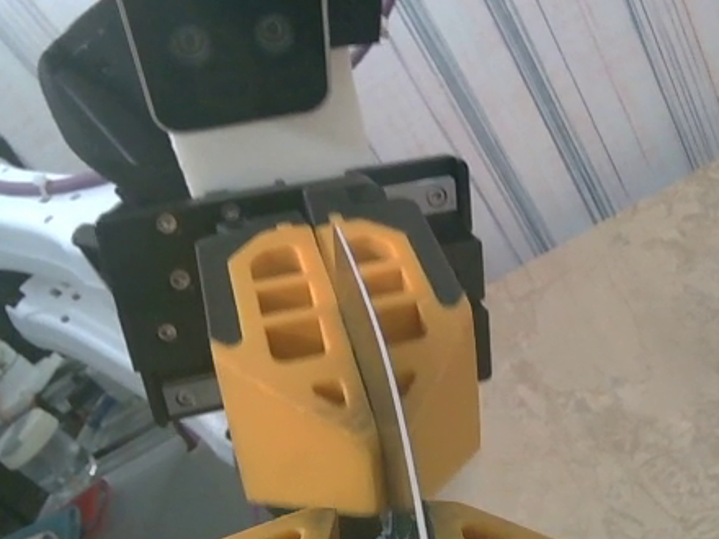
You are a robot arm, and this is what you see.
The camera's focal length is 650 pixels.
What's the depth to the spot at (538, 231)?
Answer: 0.731 meters.
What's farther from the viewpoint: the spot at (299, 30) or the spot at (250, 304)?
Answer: The spot at (299, 30).
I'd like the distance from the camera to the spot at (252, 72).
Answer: 0.150 meters.
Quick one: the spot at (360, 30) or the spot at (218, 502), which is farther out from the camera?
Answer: The spot at (218, 502).
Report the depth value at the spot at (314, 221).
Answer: 0.149 meters.
